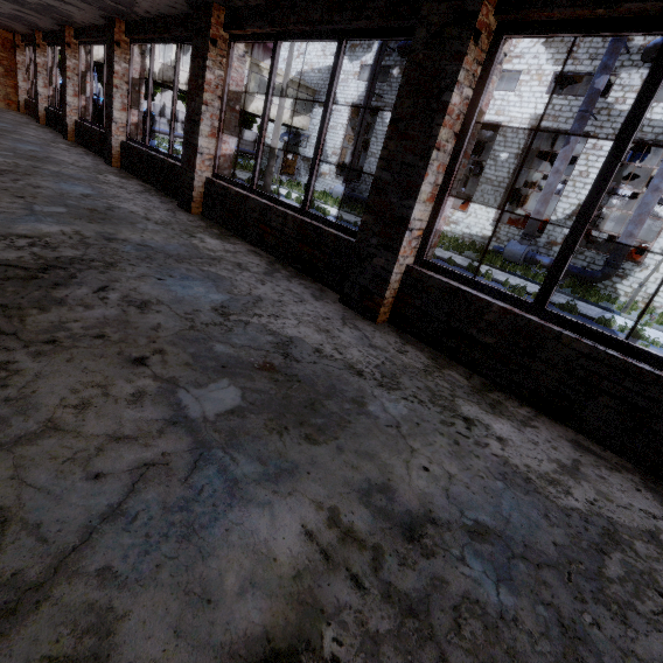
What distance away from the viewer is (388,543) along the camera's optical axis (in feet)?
5.73

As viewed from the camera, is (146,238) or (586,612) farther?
(146,238)

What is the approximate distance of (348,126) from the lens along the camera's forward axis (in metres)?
28.4

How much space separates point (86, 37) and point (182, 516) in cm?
1377

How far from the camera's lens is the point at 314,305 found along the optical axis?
4175 millimetres

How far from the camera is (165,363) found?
250 centimetres

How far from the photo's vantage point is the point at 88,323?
2676mm

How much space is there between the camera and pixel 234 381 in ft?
8.29

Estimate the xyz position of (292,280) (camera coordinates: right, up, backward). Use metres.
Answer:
(-0.51, 0.66, -4.75)

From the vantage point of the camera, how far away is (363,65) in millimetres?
26499

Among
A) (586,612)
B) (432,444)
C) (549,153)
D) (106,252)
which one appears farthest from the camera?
(549,153)

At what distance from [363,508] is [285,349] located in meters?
1.51

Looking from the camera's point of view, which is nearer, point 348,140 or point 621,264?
point 621,264

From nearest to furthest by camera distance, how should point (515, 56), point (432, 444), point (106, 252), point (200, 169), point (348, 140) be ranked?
1. point (432, 444)
2. point (106, 252)
3. point (200, 169)
4. point (515, 56)
5. point (348, 140)

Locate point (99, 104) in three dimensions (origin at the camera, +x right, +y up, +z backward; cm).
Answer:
(-1750, 1713, -2694)

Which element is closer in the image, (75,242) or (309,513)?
(309,513)

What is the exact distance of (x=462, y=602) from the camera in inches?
62.9

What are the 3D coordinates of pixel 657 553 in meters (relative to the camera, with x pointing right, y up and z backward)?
(1.78, -1.21, -2.15)

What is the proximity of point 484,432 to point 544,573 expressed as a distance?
1.03 metres

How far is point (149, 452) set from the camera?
183cm

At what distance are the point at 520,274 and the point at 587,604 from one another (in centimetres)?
1727

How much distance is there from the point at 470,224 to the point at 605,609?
2362 cm

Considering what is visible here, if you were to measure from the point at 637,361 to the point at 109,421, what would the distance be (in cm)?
358
